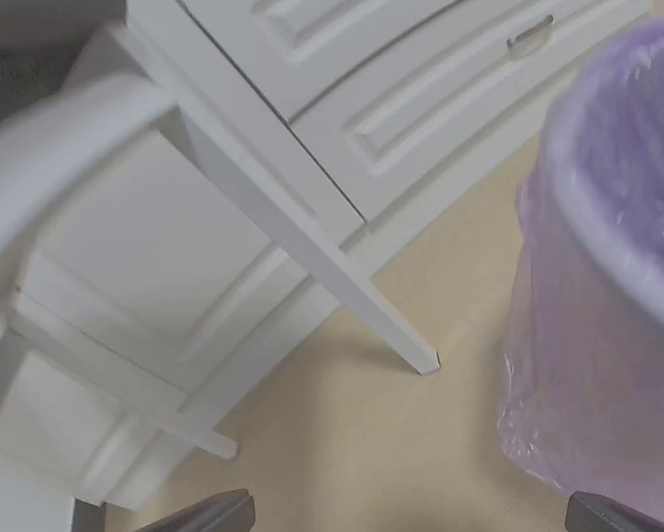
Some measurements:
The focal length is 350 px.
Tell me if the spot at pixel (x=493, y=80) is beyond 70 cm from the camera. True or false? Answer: false
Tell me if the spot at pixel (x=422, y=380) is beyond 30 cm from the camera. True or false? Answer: true
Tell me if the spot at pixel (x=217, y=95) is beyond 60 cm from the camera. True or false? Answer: false
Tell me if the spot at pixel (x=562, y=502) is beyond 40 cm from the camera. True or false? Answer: false
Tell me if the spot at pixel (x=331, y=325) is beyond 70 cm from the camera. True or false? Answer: false
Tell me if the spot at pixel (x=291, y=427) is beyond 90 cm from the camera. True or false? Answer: false
